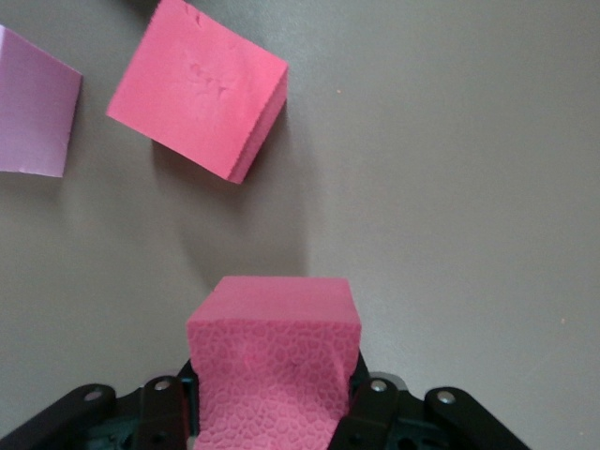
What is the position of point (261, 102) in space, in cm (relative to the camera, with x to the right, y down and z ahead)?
(-1.9, -5.7, 16.2)

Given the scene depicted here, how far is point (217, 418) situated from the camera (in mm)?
123

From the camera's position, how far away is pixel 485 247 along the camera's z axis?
0.241 m

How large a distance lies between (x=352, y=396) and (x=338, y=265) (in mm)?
116

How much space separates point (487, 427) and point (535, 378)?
0.680ft

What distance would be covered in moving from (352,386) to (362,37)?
0.644 ft

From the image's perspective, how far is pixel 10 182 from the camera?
217 millimetres

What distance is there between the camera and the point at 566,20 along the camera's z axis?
22.5cm

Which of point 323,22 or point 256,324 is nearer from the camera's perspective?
point 256,324

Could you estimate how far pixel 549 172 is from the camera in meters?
0.237

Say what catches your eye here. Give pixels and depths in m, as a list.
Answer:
- red cube (274, 361): 0.121 m

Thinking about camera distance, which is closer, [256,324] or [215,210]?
[256,324]

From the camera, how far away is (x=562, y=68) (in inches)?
9.00

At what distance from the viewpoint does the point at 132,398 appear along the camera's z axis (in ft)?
0.380

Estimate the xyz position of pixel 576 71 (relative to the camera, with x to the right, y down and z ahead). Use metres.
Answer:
(0.174, -0.100, 0.229)

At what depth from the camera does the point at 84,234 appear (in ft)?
0.732

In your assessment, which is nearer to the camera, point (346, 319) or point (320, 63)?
point (346, 319)

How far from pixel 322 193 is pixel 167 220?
9.8 cm
